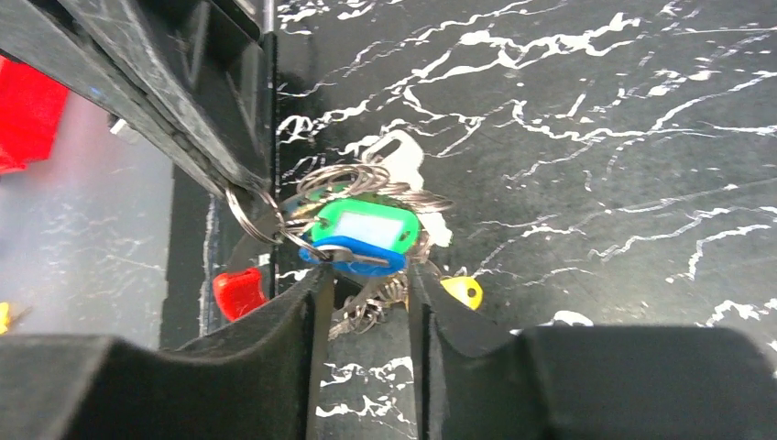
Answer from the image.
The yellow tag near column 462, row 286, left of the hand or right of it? right
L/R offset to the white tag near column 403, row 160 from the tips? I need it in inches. right by 0.8
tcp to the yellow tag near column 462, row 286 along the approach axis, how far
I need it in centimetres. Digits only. 4.6
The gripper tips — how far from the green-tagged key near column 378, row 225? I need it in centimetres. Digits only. 2.1
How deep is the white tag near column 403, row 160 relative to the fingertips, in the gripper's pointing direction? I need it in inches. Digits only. 5.6
